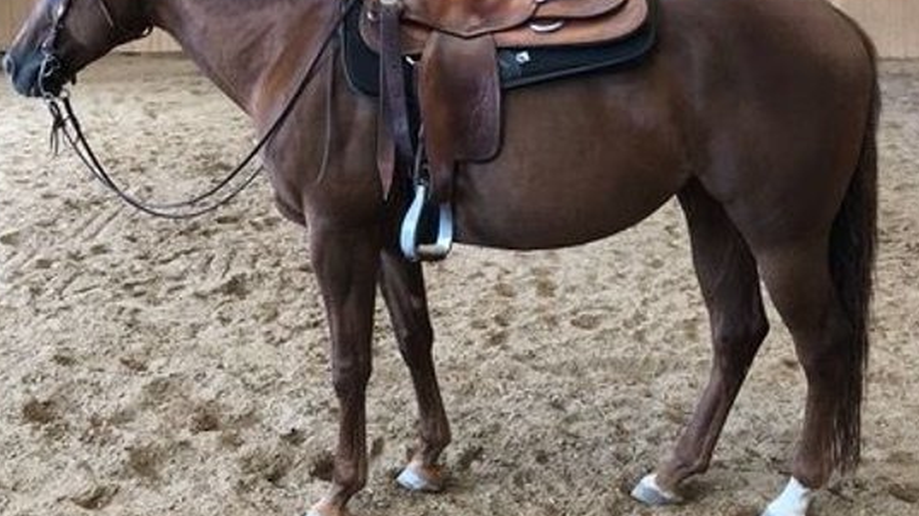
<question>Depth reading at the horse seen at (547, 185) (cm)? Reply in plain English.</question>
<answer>Around 307 centimetres.</answer>
